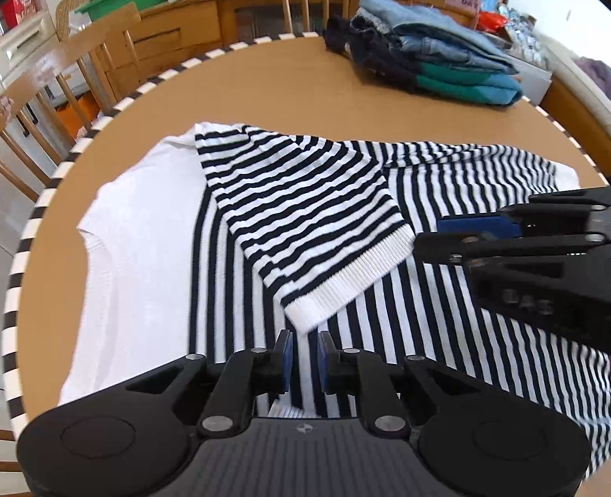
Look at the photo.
Looking at the spot at pixel (512, 298) and the striped sweater at (325, 213), the camera sits closer to the spot at pixel (512, 298).
Looking at the spot at pixel (420, 75) and the sleeve at (314, 229), the camera sits closer to the sleeve at (314, 229).
Looking at the spot at pixel (119, 322) and the round worktop at (262, 91), the camera sits closer to the spot at pixel (119, 322).
Looking at the spot at pixel (456, 186) and the spot at pixel (417, 42), the camera sits closer to the spot at pixel (456, 186).
The estimated depth of the spot at pixel (383, 98) from the camera is 32.5 cm.
Measured point to point, the round worktop at (262, 91) and the striped sweater at (325, 213) are 21.0 cm apart.
